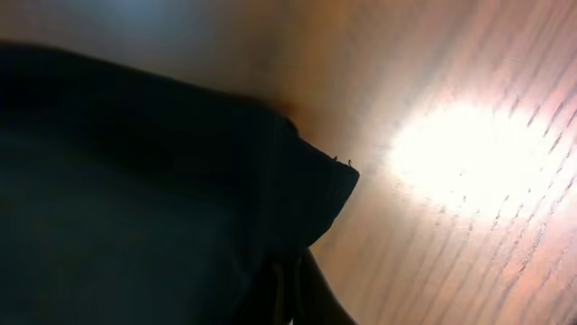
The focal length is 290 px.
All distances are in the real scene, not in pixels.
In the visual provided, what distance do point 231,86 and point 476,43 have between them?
0.080 meters

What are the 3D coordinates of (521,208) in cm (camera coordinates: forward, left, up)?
(10.9, -8.9, -1.8)

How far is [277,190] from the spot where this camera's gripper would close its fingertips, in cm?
3.1

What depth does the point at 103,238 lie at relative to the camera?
13.4 centimetres

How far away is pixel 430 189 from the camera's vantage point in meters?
0.111

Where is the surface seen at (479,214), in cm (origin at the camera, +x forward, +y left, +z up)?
(11.2, -7.5, -2.1)

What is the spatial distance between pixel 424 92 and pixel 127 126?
10.9 cm

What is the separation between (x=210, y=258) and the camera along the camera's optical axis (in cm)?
13.3

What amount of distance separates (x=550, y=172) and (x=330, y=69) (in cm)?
8.6

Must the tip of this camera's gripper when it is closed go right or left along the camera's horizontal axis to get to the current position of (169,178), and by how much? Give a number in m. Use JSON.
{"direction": "left", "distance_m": 0.048}

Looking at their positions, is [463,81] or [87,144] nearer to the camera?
[463,81]

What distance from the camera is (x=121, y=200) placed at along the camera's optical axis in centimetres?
12.6

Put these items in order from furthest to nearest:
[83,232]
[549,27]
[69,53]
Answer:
[83,232]
[69,53]
[549,27]

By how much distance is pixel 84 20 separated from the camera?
0.101 m

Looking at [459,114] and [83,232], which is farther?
[83,232]

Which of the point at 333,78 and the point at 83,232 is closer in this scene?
the point at 333,78

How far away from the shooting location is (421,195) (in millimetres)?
112

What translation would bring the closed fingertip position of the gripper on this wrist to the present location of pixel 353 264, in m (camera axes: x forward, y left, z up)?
(0.036, -0.031, -0.011)

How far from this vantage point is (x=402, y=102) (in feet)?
0.324

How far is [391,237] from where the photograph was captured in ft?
0.400

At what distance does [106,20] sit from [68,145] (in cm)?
5.4

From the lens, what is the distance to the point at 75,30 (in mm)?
103

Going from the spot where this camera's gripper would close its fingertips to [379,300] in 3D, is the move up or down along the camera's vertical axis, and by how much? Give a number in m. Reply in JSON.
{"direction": "down", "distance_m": 0.031}

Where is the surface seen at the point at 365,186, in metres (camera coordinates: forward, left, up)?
(0.113, -0.031, -0.010)

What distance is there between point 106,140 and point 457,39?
130 mm

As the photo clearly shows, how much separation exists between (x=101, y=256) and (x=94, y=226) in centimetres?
1.7

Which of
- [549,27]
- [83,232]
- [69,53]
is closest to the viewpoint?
[549,27]
